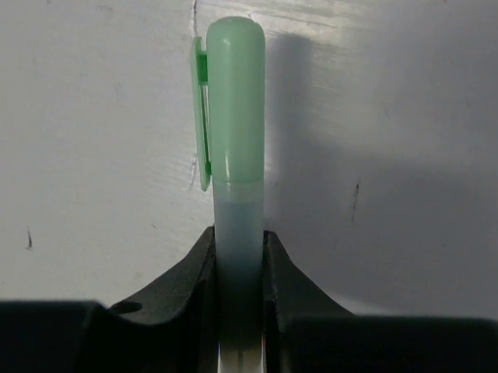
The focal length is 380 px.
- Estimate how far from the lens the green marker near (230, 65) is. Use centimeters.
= 8.8
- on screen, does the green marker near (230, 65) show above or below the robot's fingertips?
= above
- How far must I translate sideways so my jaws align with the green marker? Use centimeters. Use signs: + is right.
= -0.1
